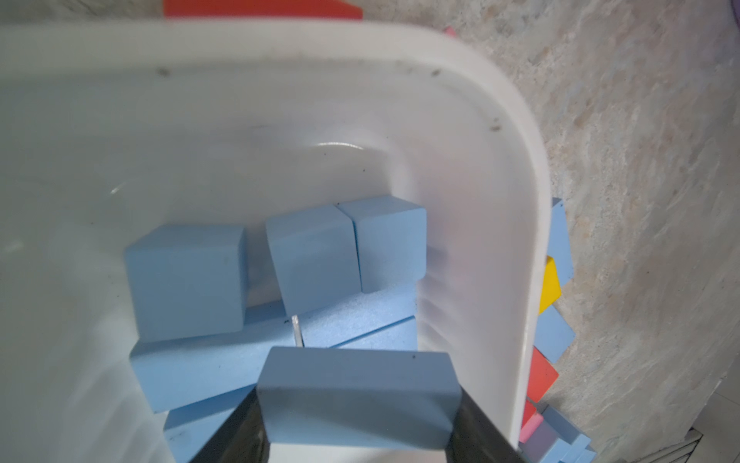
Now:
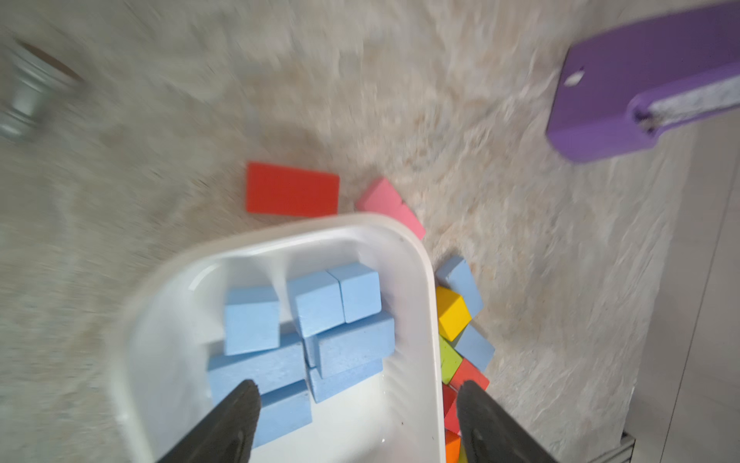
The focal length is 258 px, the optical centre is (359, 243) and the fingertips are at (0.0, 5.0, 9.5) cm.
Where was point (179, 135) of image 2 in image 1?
out of view
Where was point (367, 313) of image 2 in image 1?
[400, 279]
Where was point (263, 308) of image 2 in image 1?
[214, 259]
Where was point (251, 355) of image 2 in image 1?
[186, 342]
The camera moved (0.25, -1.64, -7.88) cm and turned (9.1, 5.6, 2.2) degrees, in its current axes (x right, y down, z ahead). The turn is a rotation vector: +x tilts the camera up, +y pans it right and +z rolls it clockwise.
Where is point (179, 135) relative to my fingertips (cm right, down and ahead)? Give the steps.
In image 1: out of view, so can't triangulate
Depth by eye: about 14.6 cm
Right of the camera: about -10.2 cm
Down from the camera: about -5.7 cm
From the fingertips = (right, down, depth) - fingertips = (-10.2, -5.7, 14.6) - (0.0, 5.0, 9.5) = (-10.2, -10.7, 5.1) cm
Would the fingertips close on that exact spot? no
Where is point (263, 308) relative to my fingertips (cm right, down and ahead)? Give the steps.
In image 1: (214, 259)
Lens distortion: small
Without the rotation = (214, 259) rotated by (-9.1, -5.6, -2.2) degrees = (176, 310)
Disparity in x = 176 - 263 = -87 px
Pixels from centre = 176 - 359 = -183 px
Depth = (focal length * move right - pixels from centre * move ahead) / disparity = (258 * 0.25 - (-183) * (-7.88)) / (-87) = (64.5 - 1442.04) / (-87) = -1377.54 / (-87) = 15.8 cm
Right of the camera: about -5.9 cm
Down from the camera: about 3.7 cm
From the fingertips = (right, down, depth) - fingertips = (-5.9, 3.7, 15.8) - (0.0, 5.0, 9.5) = (-5.9, -1.3, 6.3) cm
Would the fingertips close on that exact spot? no
